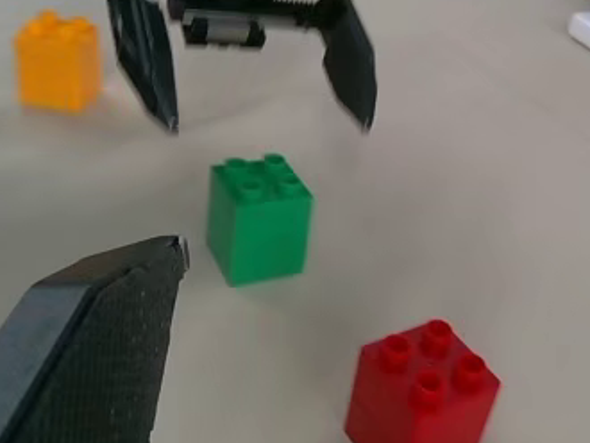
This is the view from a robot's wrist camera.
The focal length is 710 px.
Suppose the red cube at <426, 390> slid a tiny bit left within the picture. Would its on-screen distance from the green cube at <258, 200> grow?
no
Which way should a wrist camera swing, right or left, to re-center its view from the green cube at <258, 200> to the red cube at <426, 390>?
right
